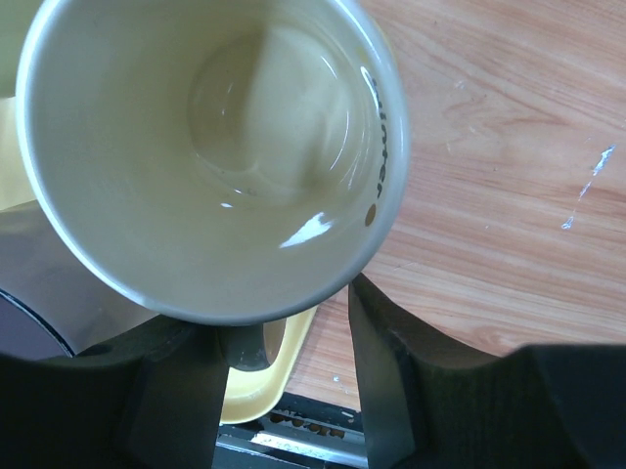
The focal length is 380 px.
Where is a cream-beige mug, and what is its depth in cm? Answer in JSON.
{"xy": [216, 147], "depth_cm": 15.4}
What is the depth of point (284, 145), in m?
0.158
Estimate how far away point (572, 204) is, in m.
0.179
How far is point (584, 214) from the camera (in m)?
0.180
